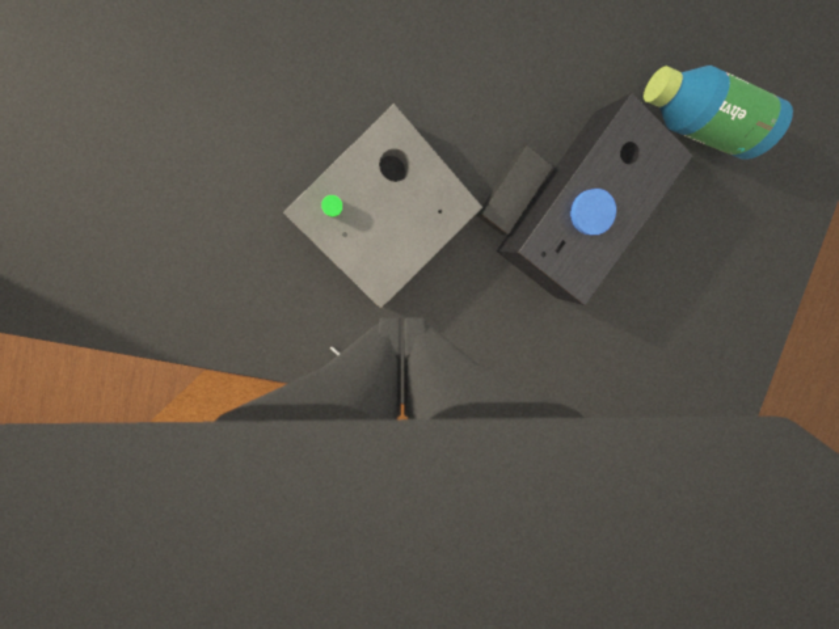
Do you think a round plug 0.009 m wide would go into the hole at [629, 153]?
Yes
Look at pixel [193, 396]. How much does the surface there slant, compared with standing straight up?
~0 deg
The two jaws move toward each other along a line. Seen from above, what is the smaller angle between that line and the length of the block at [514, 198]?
~57 deg
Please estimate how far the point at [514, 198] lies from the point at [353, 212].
~0.150 m
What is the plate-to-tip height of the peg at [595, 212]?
~0.007 m
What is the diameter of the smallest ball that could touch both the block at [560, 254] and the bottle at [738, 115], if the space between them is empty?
~0.025 m
